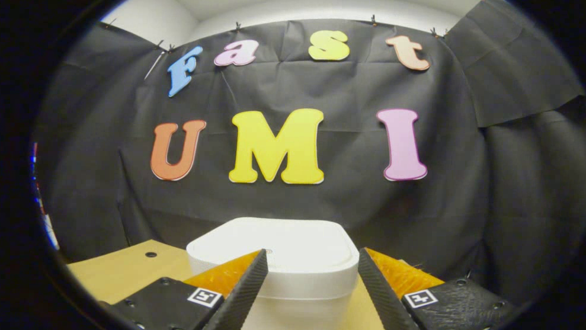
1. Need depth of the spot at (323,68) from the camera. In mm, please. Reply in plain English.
It's roughly 705mm from the lens.
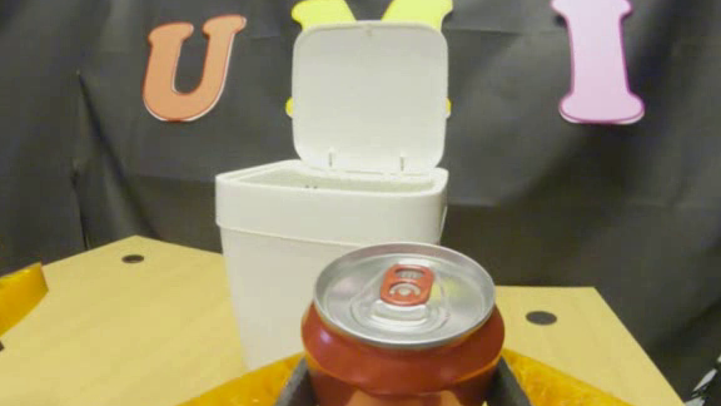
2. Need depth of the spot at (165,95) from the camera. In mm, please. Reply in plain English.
It's roughly 913mm from the lens.
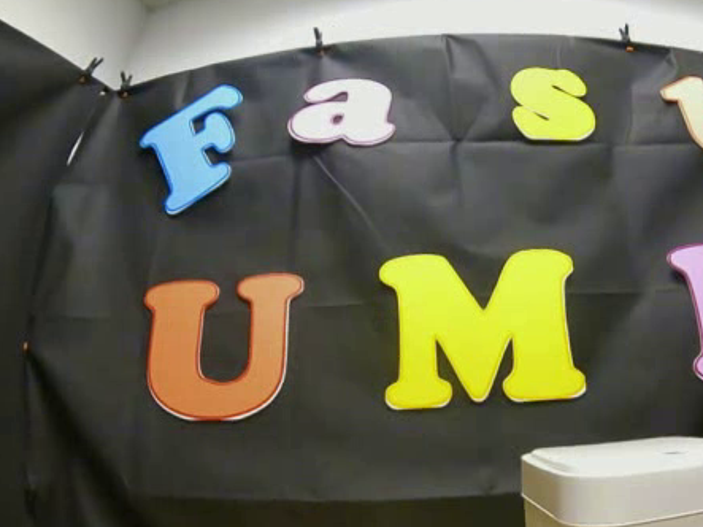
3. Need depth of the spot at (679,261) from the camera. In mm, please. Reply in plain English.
It's roughly 793mm from the lens.
